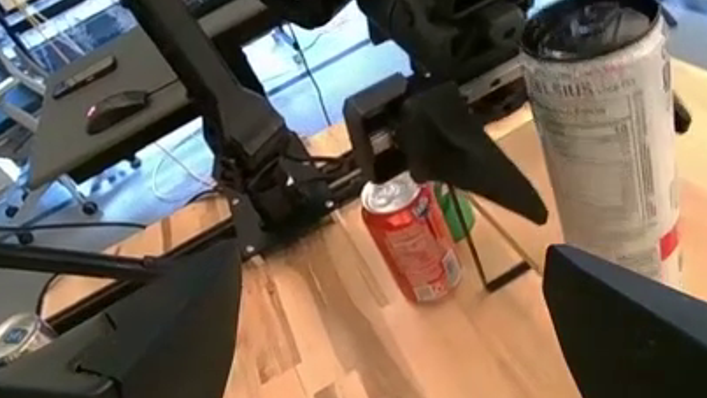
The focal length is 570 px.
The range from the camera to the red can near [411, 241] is 48.9 centimeters.
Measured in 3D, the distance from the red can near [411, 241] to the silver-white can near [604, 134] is 26.7 centimeters.
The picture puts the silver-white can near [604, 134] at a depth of 23.5 centimeters.
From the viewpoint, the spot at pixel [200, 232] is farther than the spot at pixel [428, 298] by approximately 24.3 centimeters.
